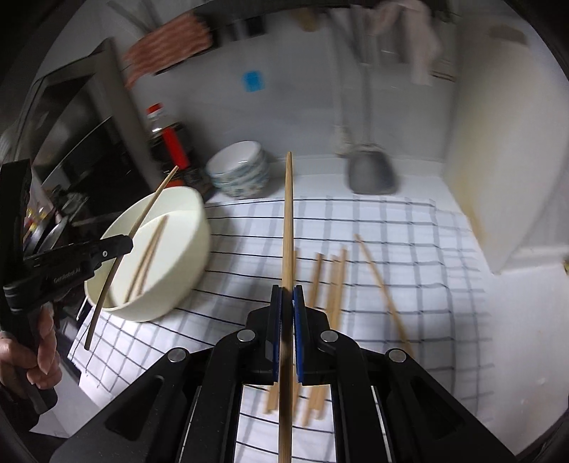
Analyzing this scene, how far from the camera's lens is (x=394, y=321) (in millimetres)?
243

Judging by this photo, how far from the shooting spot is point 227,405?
0.044 m

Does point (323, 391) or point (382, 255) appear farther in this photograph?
point (382, 255)

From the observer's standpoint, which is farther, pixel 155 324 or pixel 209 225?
pixel 209 225

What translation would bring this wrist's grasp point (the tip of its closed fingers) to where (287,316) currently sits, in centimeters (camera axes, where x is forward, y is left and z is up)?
(-2.3, 0.0, 0.0)

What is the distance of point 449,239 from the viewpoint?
0.294 m

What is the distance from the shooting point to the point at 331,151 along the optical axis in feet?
1.460

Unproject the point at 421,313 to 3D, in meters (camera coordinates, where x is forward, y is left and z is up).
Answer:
(0.237, -0.179, -0.092)

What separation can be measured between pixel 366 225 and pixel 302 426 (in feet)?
1.012

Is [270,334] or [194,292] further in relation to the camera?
[194,292]

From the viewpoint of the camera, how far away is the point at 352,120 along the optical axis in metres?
0.378

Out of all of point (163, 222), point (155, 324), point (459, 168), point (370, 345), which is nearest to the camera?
point (370, 345)

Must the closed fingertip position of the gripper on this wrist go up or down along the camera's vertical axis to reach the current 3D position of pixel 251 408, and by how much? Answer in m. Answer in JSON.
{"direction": "down", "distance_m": 0.159}

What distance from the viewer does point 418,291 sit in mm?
258

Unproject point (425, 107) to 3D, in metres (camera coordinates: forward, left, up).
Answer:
(0.311, -0.281, 0.274)

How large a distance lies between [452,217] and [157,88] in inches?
26.97

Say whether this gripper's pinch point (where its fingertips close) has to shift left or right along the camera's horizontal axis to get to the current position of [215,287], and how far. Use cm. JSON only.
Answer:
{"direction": "left", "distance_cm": 11.2}

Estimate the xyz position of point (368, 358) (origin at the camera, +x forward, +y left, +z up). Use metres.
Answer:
(0.068, -0.030, -0.042)

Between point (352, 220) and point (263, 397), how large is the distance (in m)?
0.298

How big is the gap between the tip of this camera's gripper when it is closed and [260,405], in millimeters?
175

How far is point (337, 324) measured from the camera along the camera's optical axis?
258mm

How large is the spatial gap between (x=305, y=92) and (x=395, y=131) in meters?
0.203

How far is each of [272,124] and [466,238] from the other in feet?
1.450

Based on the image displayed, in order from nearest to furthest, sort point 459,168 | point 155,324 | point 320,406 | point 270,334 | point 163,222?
point 270,334 → point 320,406 → point 155,324 → point 459,168 → point 163,222

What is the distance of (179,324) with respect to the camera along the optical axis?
0.959ft

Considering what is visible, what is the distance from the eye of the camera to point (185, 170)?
42.2 cm

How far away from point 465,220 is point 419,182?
0.503 ft
